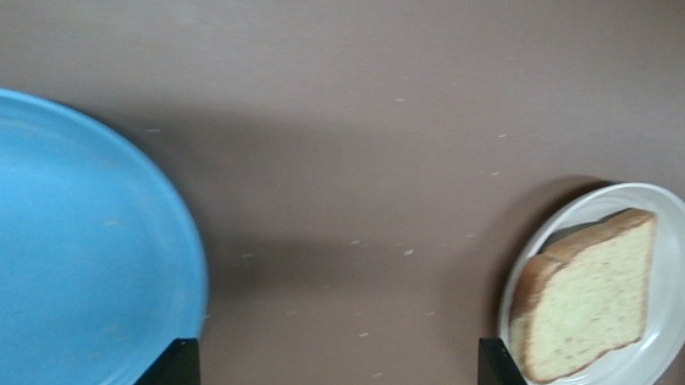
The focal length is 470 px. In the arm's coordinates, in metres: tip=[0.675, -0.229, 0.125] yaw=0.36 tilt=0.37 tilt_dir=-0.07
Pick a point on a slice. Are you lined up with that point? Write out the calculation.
Slice: at (581, 291)
Going straight down, the gripper lands at: (279, 224)
Gap right in the image ≈ 0.201 m
Gap up in the image ≈ -0.065 m
Image right, in the arm's axes = (cos(yaw), sin(yaw)) = (cos(0.36), sin(0.36)) = (0.936, 0.352)
Image up, in the arm's axes = (-sin(yaw), cos(yaw)) = (-0.352, 0.936)
Move = gap right · image right + gap up · image up = 0.201 · (0.936, 0.352) + (-0.065) · (-0.352, 0.936) = (0.211, 0.010) m
Target = tip + move = (0.675, -0.229) + (0.211, 0.010) = (0.886, -0.219) m
Length of the move = √(0.211² + 0.010²) = 0.211 m
Lined up (within 0.02 m)? 0.211 ≥ 0.02, so no
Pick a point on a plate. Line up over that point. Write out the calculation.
Plate: at (90, 267)
Going straight down, the gripper lands at: (279, 224)
Gap right in the image ≈ -0.101 m
Gap up in the image ≈ -0.007 m
Image right, in the arm's axes = (cos(yaw), sin(yaw)) = (cos(0.36), sin(0.36)) = (0.936, 0.352)
Image up, in the arm's axes = (-sin(yaw), cos(yaw)) = (-0.352, 0.936)
Move = gap right · image right + gap up · image up = -0.101 · (0.936, 0.352) + (-0.007) · (-0.352, 0.936) = (-0.092, -0.042) m
Target = tip + move = (0.675, -0.229) + (-0.092, -0.042) = (0.583, -0.271) m
Length of the move = √((-0.092)² + (-0.042)²) = 0.101 m
Lined up before moving (within 0.02 m)? 0.101 ≥ 0.02, so no
